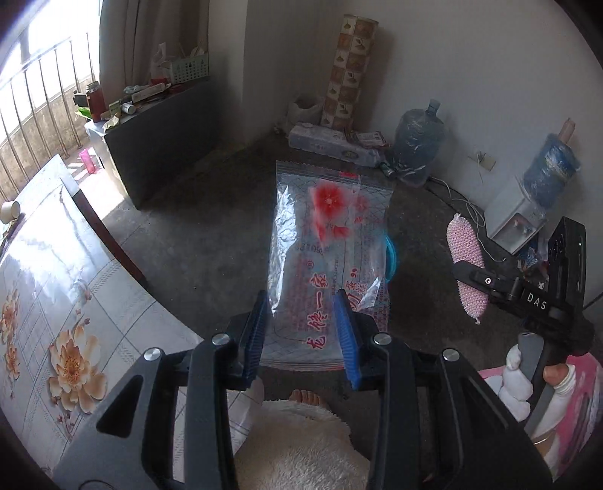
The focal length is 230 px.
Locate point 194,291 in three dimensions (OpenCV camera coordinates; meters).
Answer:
(-0.359, 0.169, 0.691)

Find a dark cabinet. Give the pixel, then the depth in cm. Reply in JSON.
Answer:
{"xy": [162, 143], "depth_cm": 80.7}

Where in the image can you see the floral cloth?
(57, 302)

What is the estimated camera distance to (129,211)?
84.1 centimetres

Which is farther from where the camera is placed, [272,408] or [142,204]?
[142,204]

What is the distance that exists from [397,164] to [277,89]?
2.601 feet

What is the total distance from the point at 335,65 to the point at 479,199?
46.29 inches

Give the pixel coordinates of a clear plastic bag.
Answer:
[328, 234]

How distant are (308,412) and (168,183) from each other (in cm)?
109.8

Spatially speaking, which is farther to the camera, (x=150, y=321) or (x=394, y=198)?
(x=394, y=198)

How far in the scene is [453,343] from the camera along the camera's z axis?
670 millimetres

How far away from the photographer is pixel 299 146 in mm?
1198

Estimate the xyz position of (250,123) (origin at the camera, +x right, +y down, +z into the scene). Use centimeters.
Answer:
(-28.5, -63.1, 112.5)

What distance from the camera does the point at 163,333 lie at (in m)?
0.188

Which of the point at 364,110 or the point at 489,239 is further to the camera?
the point at 364,110

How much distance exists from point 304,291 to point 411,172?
1233 millimetres

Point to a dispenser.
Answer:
(516, 222)

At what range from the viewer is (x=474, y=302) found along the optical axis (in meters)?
0.156

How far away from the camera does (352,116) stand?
3.875ft

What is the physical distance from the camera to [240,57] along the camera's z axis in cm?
78.9

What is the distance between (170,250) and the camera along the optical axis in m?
0.765
